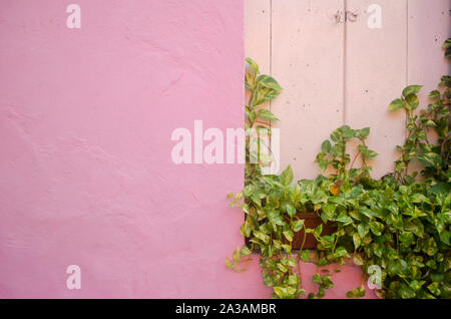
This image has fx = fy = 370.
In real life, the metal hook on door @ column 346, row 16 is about 9 cm long.
